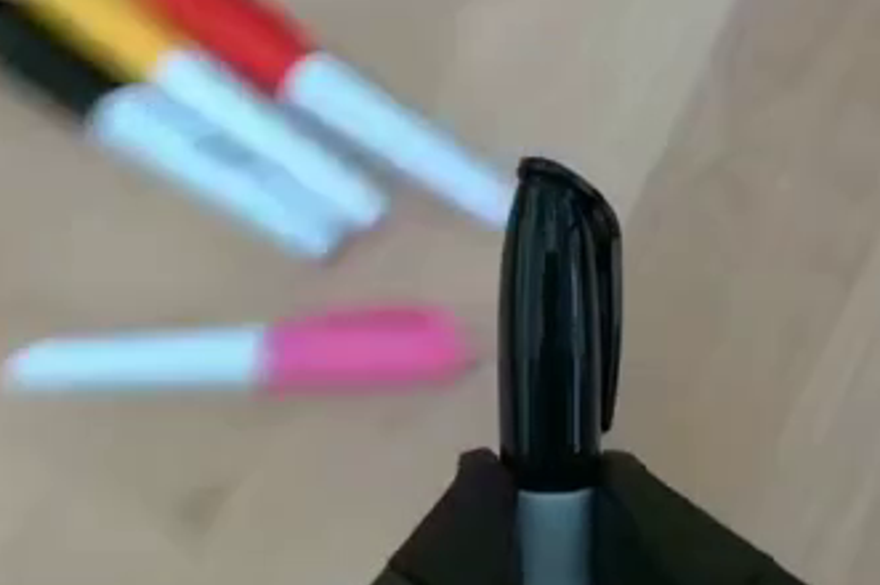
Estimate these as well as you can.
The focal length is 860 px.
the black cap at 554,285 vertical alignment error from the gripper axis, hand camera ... up by 3 cm
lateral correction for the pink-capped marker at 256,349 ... left by 5 cm
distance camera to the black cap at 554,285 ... 10 cm
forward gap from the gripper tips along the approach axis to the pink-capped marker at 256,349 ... 6 cm
